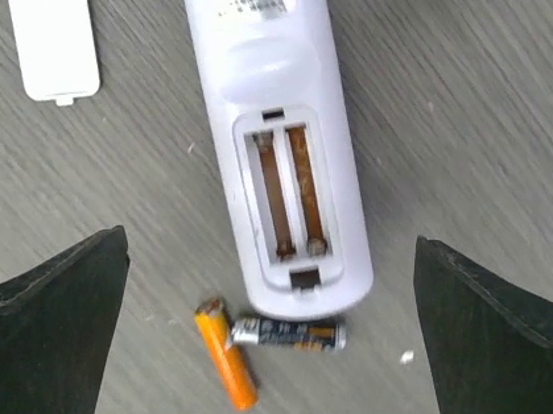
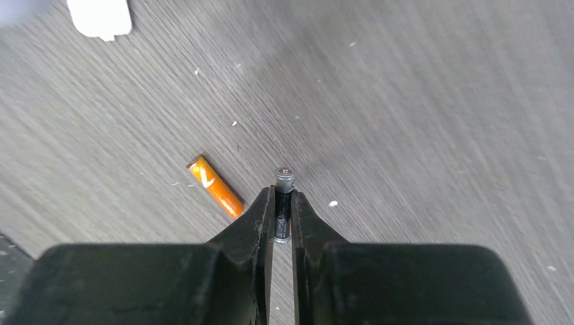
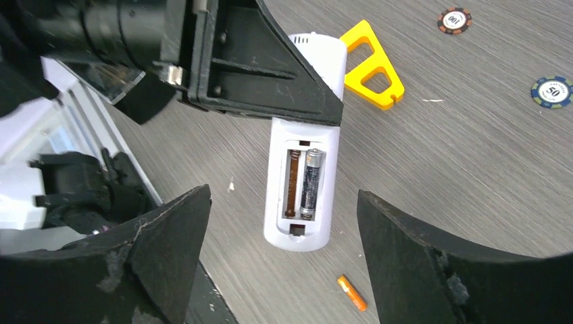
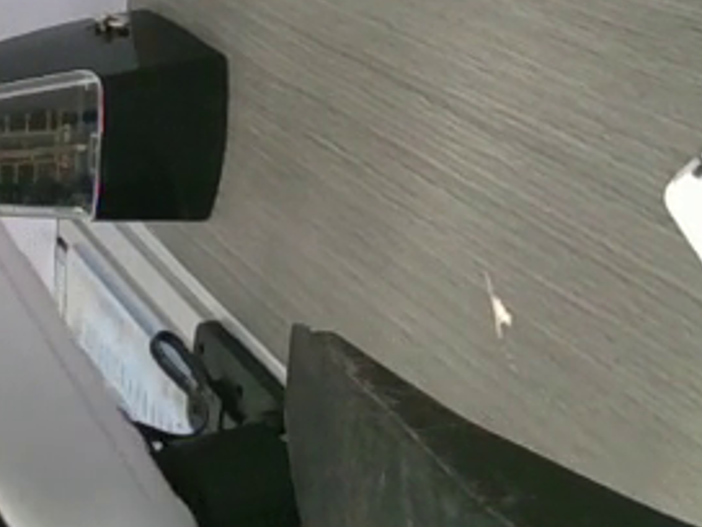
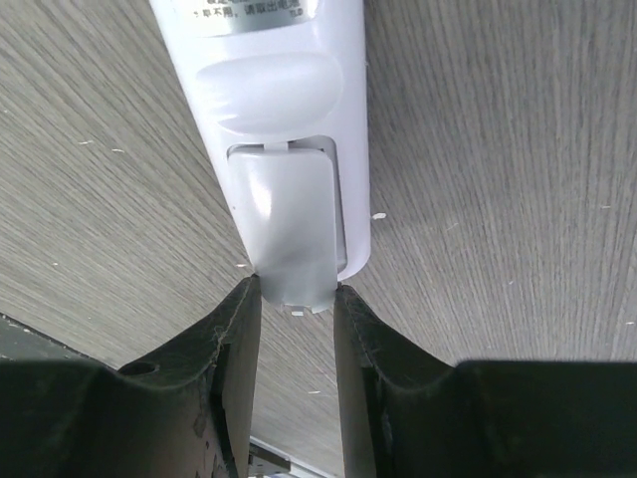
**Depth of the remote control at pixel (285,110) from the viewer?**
4 in.

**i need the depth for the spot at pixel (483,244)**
7 in.

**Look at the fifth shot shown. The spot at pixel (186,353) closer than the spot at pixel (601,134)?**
Yes.

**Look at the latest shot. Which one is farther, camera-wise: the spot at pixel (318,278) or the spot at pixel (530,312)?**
The spot at pixel (530,312).

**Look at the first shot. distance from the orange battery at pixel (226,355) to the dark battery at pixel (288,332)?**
1 in.

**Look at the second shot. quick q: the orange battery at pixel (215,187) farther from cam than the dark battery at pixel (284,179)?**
Yes.

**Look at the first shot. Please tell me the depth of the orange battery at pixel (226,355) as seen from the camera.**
9 in.

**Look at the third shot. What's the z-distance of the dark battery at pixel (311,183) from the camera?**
7 in.

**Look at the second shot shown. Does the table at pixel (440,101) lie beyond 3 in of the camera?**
Yes.

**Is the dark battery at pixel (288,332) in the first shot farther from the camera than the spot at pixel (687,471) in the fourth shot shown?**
No.

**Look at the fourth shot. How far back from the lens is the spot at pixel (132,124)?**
21 in.

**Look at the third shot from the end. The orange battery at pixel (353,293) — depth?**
13 in.

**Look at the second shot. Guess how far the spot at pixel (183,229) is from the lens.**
8 in.

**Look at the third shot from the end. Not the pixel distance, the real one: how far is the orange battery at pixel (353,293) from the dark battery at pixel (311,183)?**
8 in.

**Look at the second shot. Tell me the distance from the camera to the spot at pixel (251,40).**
6 in.

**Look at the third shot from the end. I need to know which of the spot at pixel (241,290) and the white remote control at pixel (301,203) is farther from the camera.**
The spot at pixel (241,290).

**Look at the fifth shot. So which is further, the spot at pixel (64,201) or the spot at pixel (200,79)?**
The spot at pixel (64,201).

